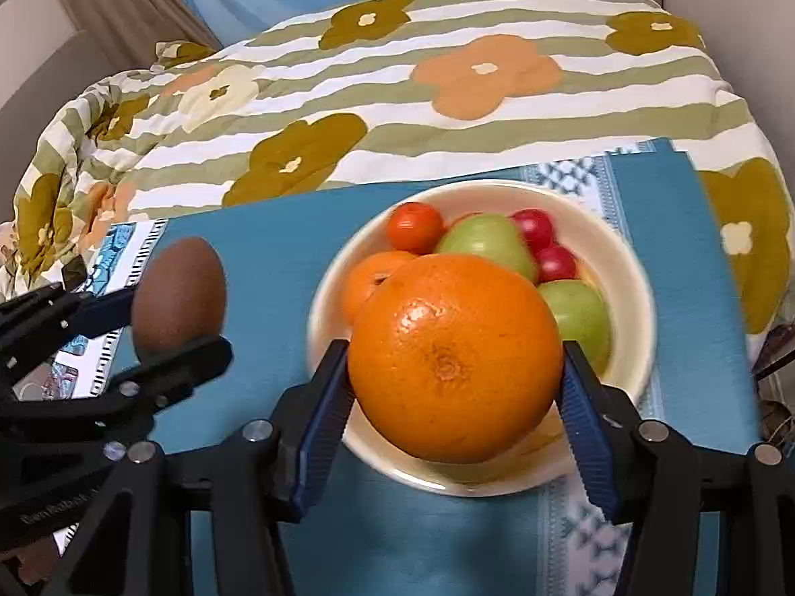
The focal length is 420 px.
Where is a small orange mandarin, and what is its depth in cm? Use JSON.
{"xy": [456, 348], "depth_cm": 9.3}
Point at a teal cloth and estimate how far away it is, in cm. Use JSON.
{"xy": [400, 570], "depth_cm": 17.5}
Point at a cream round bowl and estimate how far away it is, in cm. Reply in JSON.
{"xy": [538, 457], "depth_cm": 18.7}
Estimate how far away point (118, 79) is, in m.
1.057
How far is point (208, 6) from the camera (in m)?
1.229
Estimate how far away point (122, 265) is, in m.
0.364
